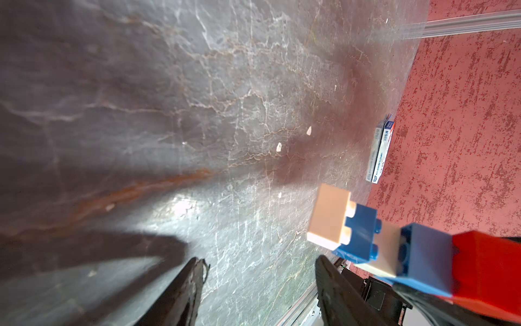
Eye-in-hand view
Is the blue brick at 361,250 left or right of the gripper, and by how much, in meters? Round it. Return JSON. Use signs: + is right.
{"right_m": 0.06}
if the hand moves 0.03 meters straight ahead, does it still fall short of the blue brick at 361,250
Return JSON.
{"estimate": false}
